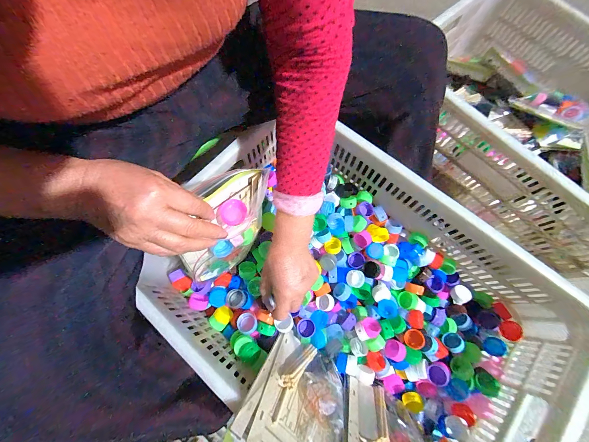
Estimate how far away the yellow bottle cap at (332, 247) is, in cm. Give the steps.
Edge pixels: (323, 246), (341, 245)
Actual size: about 3.6 cm
Size in the image = sqrt((341 - 323)^2 + (246 - 245)^2) = 18 px
Focal length: about 250 px
Depth = focal length * actual size / size in the image = 250 * 3.6 / 18 = 50.0 cm
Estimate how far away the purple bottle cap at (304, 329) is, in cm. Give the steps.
Edge pixels: (296, 328), (315, 328)
Actual size: about 3.5 cm
Size in the image = 315 - 296 = 19 px
Depth = focal length * actual size / size in the image = 250 * 3.5 / 19 = 46.1 cm
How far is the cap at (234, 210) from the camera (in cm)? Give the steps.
Edge pixels: (217, 213), (247, 213)
Actual size: about 3.9 cm
Size in the image = 247 - 217 = 30 px
Depth = focal length * actual size / size in the image = 250 * 3.9 / 30 = 32.5 cm
